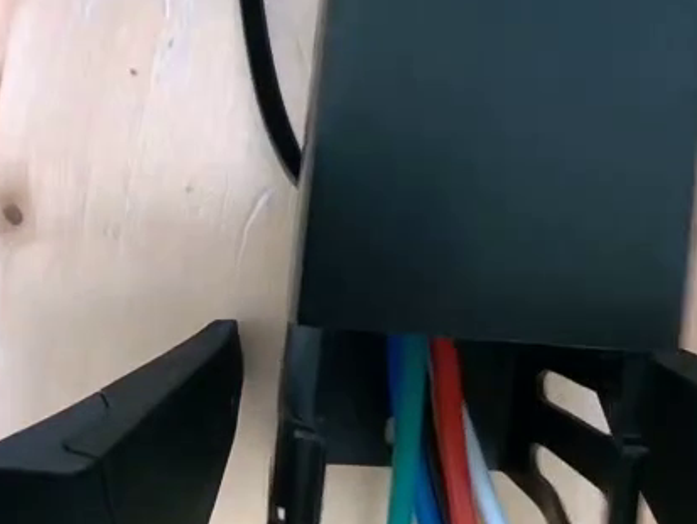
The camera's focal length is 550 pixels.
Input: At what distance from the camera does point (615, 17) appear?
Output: approximately 7 centimetres
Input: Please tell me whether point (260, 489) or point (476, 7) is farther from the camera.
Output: point (260, 489)
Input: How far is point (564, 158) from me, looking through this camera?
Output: approximately 7 centimetres
